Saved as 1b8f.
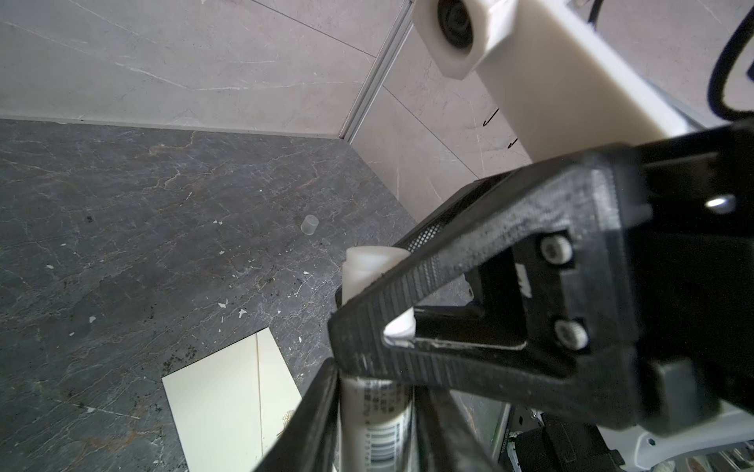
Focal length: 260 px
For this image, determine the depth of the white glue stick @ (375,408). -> Approx. 7.6 cm.
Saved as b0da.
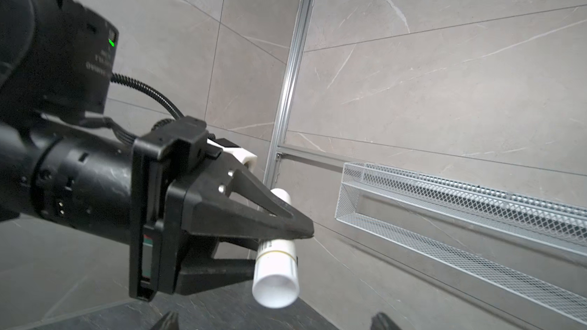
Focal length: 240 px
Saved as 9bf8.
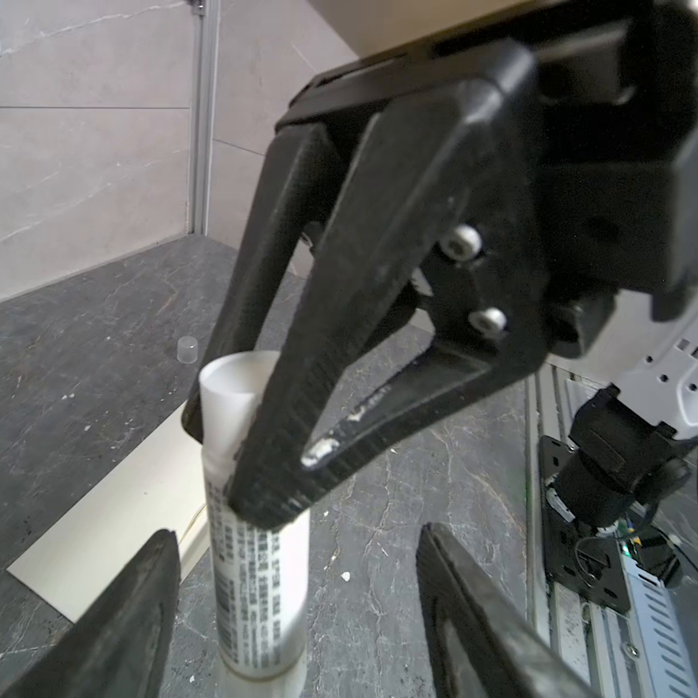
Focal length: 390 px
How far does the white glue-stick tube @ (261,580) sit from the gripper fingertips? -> Approx. 1.1 cm.
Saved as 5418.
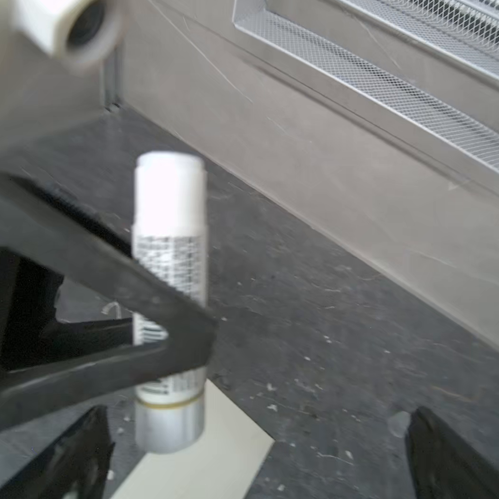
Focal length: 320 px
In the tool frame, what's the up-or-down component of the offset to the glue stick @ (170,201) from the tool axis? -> 5.2 cm up.
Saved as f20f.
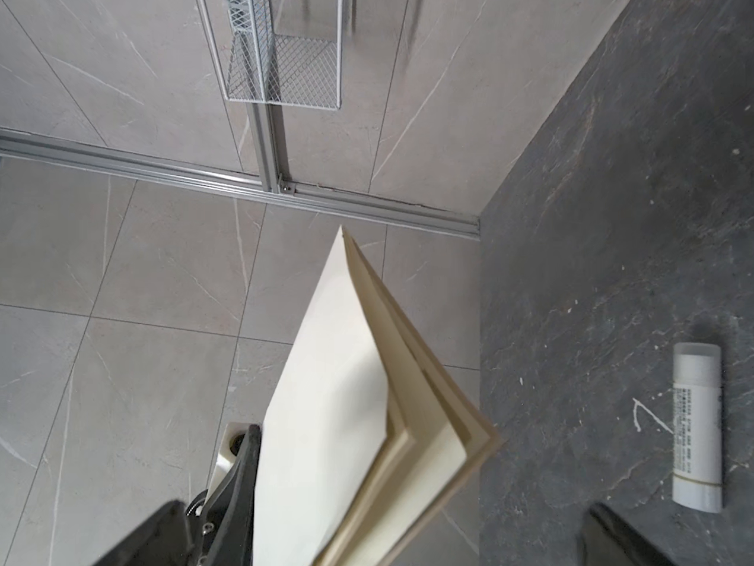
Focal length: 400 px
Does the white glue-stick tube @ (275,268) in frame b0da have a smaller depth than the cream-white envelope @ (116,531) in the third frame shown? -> Yes.
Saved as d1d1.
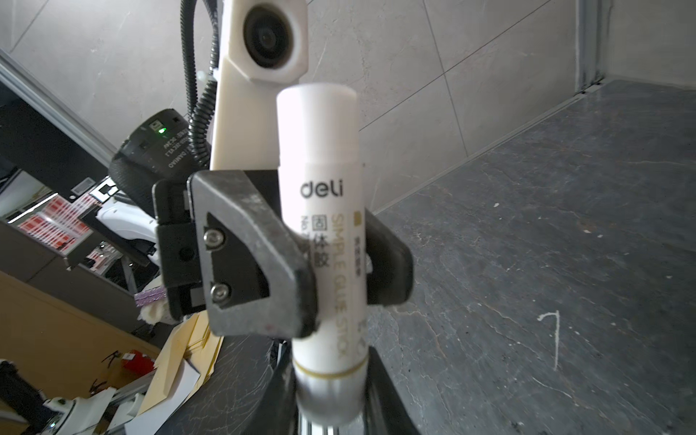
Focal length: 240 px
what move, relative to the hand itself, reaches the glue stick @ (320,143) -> 0.2 cm left, 7.6 cm up, 0.1 cm forward.
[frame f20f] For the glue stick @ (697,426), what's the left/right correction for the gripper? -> 20.1 cm right.
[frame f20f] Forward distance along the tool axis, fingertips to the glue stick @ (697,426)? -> Approx. 12.6 cm.
